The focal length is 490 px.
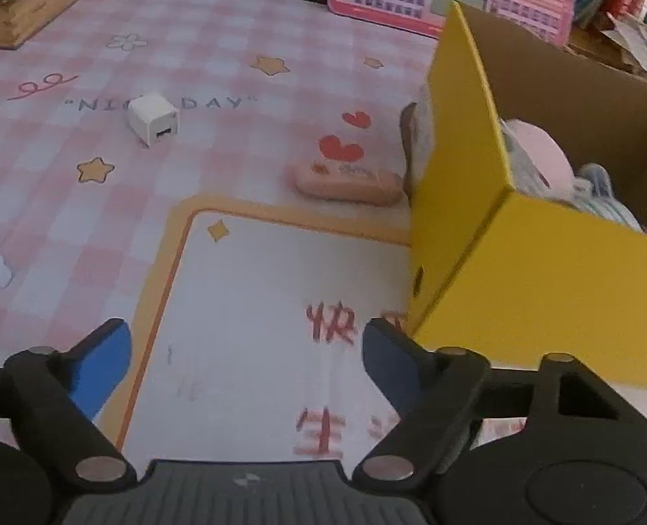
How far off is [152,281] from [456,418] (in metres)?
0.21

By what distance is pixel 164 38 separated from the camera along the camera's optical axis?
1.366 ft

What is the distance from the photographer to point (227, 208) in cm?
29.8

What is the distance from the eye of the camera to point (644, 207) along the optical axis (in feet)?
1.23

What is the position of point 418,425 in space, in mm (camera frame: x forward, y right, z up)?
(73, 15, -26)

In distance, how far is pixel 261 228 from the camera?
0.966 feet

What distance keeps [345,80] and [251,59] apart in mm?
89

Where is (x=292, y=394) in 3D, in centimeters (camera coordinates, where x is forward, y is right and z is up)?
(23.3, -1.4, -6.5)

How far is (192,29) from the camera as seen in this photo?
438 mm

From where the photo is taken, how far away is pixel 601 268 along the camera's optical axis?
198 mm

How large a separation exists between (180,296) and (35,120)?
0.20m

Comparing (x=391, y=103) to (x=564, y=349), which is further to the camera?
(x=391, y=103)

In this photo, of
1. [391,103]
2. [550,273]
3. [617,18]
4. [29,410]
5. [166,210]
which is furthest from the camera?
[617,18]

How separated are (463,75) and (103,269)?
23.3 centimetres

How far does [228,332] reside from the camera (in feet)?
0.81

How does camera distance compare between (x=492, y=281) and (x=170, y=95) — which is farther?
(x=170, y=95)

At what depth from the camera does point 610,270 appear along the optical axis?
0.647ft

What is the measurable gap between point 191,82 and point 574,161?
345mm

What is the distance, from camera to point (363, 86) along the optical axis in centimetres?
42.6

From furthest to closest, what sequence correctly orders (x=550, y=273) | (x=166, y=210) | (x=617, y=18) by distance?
(x=617, y=18) → (x=166, y=210) → (x=550, y=273)

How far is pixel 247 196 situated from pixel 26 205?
0.14 metres

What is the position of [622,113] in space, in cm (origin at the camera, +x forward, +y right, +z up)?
(34.6, 26.1, 11.5)

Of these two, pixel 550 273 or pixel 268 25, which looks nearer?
pixel 550 273
